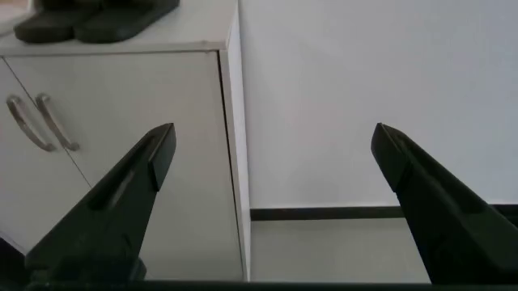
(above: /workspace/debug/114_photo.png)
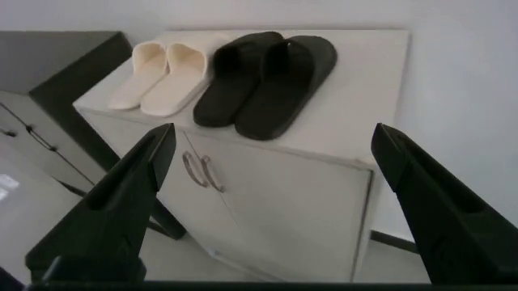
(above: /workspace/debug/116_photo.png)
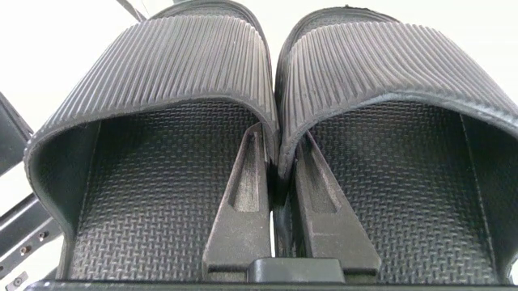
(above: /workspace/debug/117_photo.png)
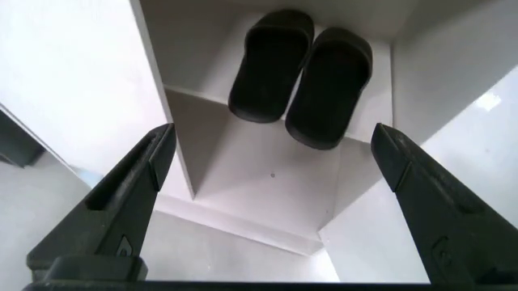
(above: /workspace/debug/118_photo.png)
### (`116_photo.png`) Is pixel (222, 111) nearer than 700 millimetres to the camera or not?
yes

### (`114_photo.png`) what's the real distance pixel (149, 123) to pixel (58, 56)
Estimated: 139 millimetres.

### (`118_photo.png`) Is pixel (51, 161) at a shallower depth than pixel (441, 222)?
no

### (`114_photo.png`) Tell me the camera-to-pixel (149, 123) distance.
It's about 401 millimetres away.

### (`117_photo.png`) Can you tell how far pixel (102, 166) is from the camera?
I'd estimate 118 millimetres.

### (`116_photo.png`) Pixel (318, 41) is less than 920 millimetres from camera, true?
yes

